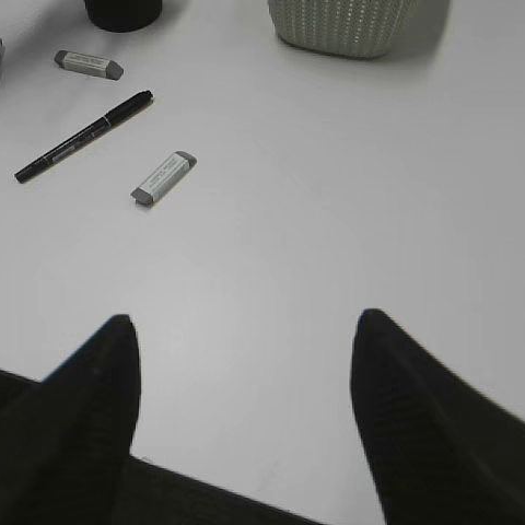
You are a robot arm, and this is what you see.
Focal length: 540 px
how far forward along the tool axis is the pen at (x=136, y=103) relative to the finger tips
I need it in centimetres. approx. 39.1 cm
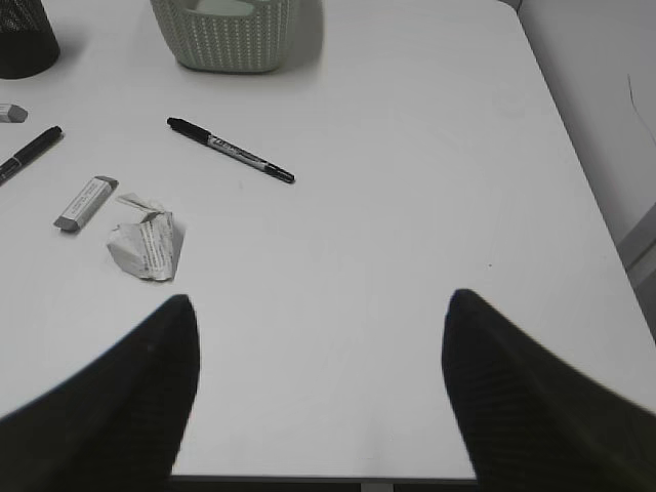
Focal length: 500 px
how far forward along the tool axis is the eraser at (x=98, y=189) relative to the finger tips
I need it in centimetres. approx. 30.1 cm
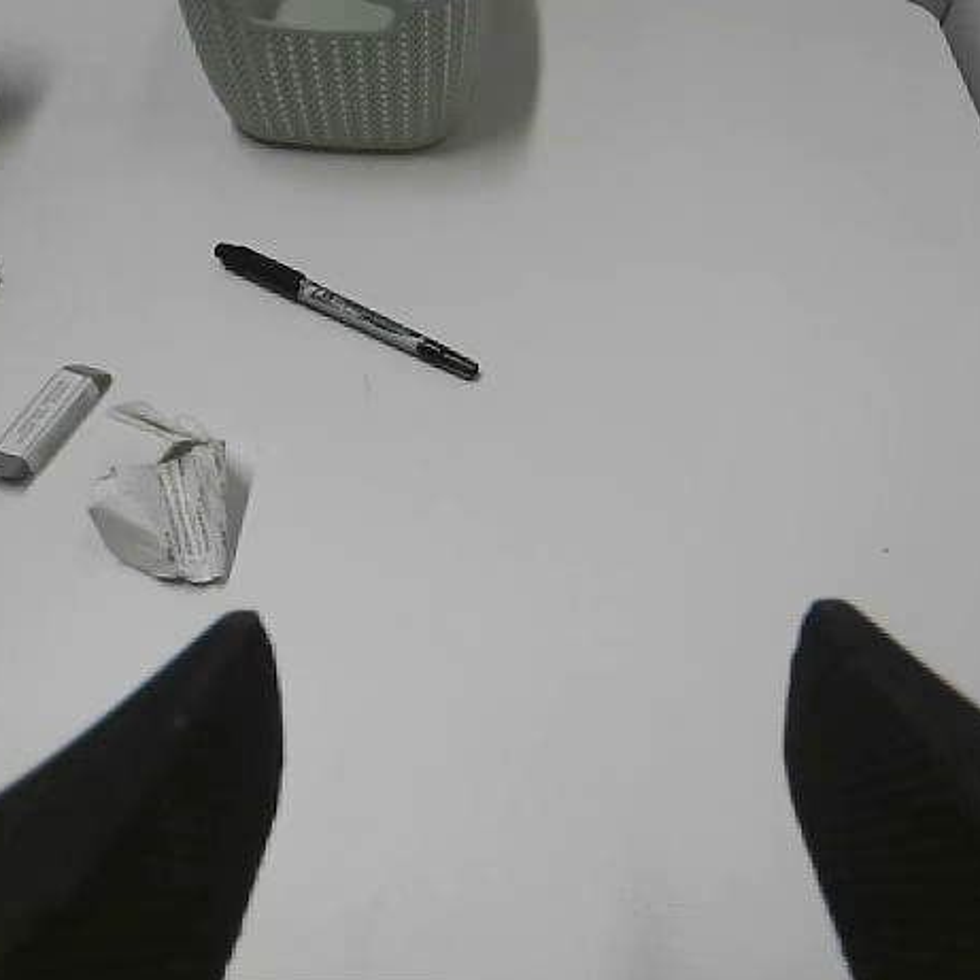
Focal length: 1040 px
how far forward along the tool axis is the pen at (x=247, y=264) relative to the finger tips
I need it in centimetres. approx. 37.4 cm
